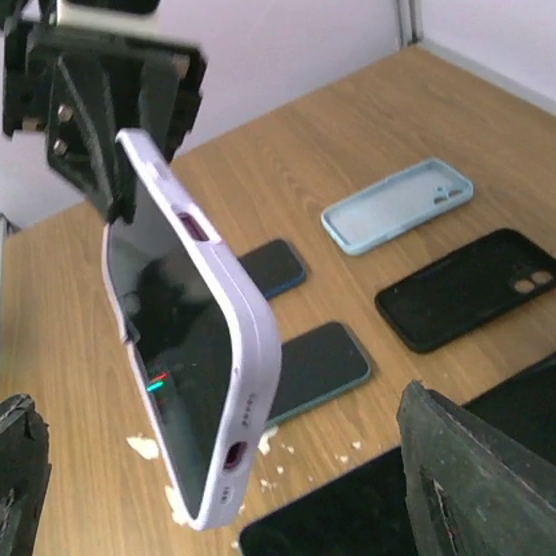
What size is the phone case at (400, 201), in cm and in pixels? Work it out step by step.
Physical span ≈ 15.6 cm
Opposite edges: (331, 237), (458, 173)
Span in pixels = √((458 − 331)² + (237 − 173)²) = 142 px
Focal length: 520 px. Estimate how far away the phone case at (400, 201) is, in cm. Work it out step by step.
Distance = focal length × physical span / span in pixels = 520 × 15.6 / 142 = 57.1 cm
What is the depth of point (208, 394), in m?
0.130
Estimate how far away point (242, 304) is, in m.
0.118
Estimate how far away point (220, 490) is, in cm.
13.0
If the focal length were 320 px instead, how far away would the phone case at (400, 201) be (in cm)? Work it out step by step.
Distance = focal length × physical span / span in pixels = 320 × 15.6 / 142 = 35.2 cm
